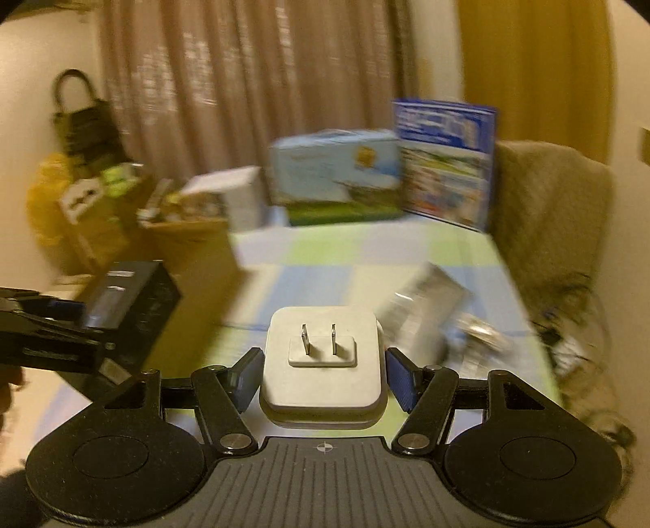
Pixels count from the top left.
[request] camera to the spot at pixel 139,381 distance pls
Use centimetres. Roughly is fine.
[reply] roughly 8 centimetres
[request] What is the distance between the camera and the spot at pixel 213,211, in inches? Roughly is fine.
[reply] roughly 27 inches
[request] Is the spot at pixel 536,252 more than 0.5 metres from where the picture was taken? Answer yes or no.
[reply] yes
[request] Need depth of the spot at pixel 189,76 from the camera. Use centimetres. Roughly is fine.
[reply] roughly 129 centimetres
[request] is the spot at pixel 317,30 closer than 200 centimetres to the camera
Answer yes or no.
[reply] yes
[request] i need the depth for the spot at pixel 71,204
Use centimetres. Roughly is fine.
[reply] roughly 110 centimetres
